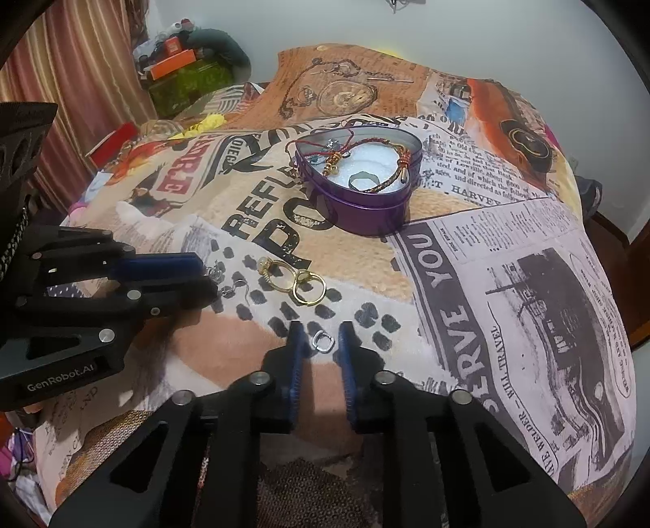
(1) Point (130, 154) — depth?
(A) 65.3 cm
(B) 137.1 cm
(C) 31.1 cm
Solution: C
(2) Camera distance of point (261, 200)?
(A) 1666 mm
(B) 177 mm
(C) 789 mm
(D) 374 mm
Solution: B
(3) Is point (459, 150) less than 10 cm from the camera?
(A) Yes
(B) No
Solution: B
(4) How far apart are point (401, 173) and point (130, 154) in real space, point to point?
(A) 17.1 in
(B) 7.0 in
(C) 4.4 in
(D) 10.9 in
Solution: A
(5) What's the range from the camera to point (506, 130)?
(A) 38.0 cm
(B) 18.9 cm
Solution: A
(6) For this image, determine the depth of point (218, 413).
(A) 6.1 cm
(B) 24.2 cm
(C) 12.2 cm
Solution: A
